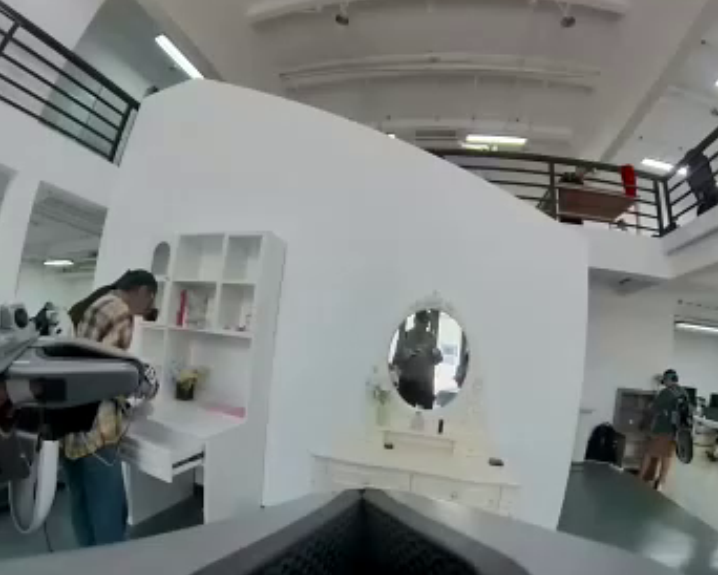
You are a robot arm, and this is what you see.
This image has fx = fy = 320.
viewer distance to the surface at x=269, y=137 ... 2.38 m
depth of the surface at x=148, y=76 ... 4.15 m
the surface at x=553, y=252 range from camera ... 1.76 m
